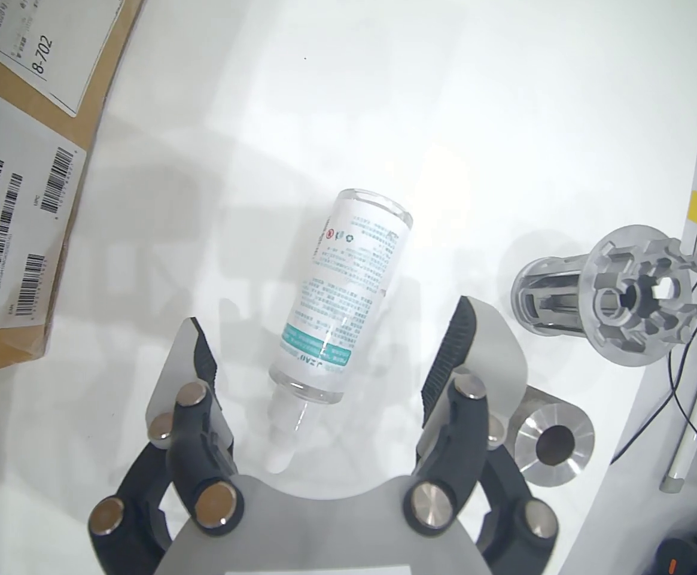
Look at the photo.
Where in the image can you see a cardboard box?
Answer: x=18, y=230
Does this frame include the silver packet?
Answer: No.
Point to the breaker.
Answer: Not in the image.
